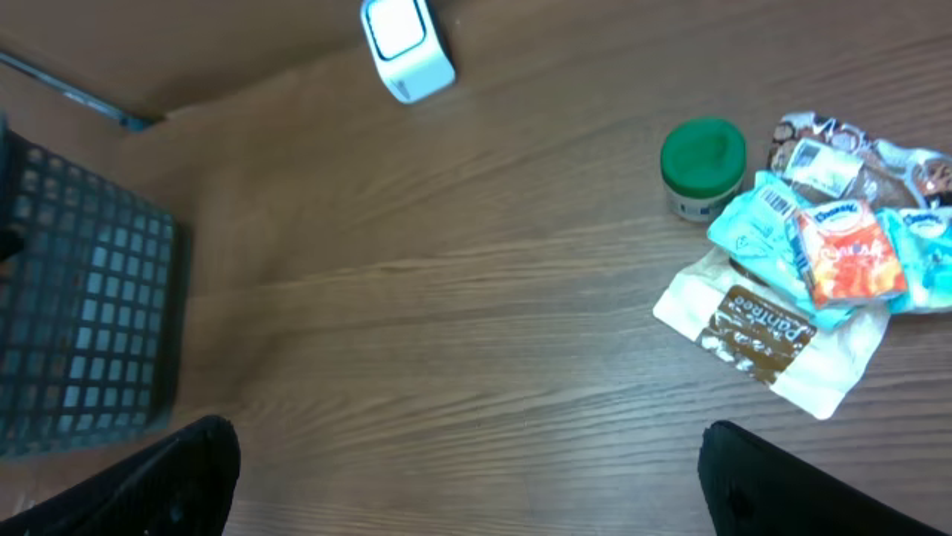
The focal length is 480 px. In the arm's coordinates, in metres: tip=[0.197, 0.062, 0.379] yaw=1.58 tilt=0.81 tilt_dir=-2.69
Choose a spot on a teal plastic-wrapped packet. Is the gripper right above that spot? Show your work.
Teal plastic-wrapped packet: at (917, 228)
Spot straight below the gripper: (647, 415)
Error right in the picture ≈ 0.198 m
Error up in the picture ≈ 0.128 m
Picture right, in the arm's axes = (cos(yaw), sin(yaw)) = (cos(1.58), sin(1.58)) = (-0.009, 1.000)
Picture up, in the arm's axes = (-sin(yaw), cos(yaw)) = (-1.000, -0.009)
Move = error right × picture right + error up × picture up = 0.198 × (-0.009, 1.000) + 0.128 × (-1.000, -0.009) = (-0.130, 0.197) m
New position = tip + move = (0.197, 0.062) + (-0.130, 0.197) = (0.067, 0.259) m
Length of the move = √((-0.130)² + 0.197²) = 0.236 m
Lined up (within 0.02 m)? 0.236 ≥ 0.02, so no
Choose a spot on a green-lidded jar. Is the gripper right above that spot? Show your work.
Green-lidded jar: at (705, 148)
Spot straight below the gripper: (647, 415)
Error right in the picture ≈ 0.072 m
Error up in the picture ≈ 0.210 m
Picture right, in the arm's axes = (cos(yaw), sin(yaw)) = (cos(1.58), sin(1.58)) = (-0.009, 1.000)
Picture up, in the arm's axes = (-sin(yaw), cos(yaw)) = (-1.000, -0.009)
Move = error right × picture right + error up × picture up = 0.072 × (-0.009, 1.000) + 0.210 × (-1.000, -0.009) = (-0.211, 0.070) m
New position = tip + move = (0.197, 0.062) + (-0.211, 0.070) = (-0.014, 0.132) m
Length of the move = √((-0.211)² + 0.070²) = 0.222 m
Lined up (within 0.02 m)? 0.222 ≥ 0.02, so no
